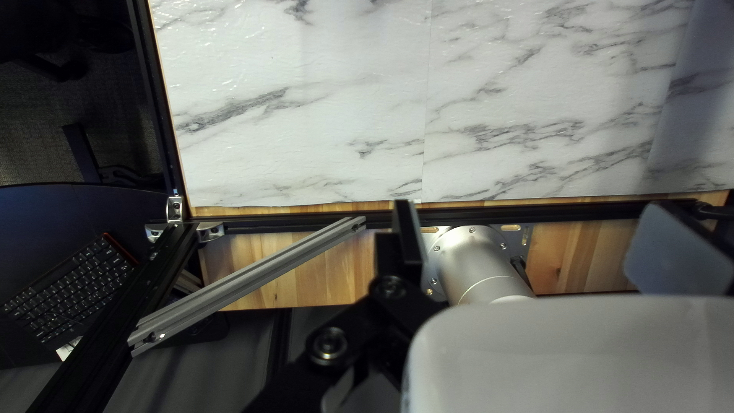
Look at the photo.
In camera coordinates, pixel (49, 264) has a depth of 29.8 in.
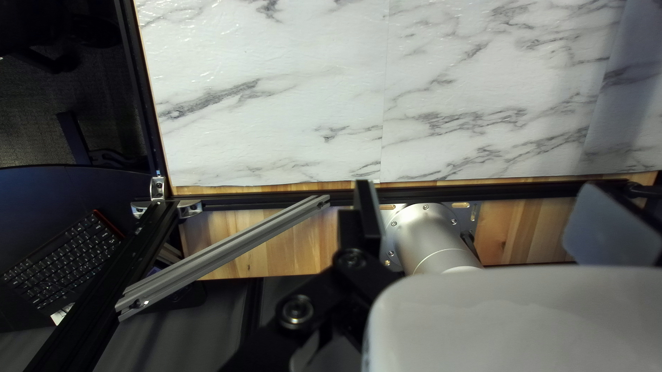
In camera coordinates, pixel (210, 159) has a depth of 20.3 in.
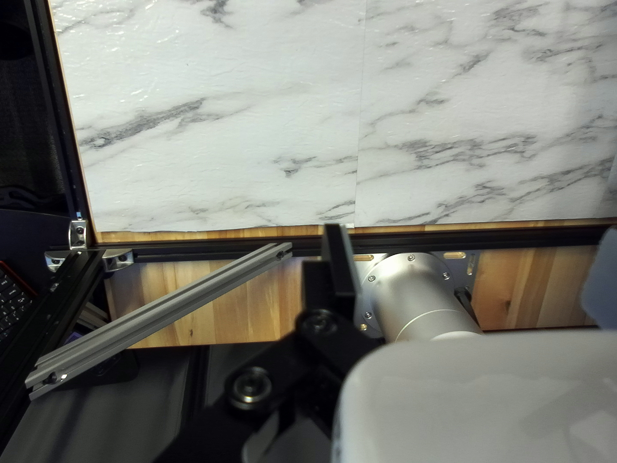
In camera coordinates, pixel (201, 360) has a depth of 41.5 in.
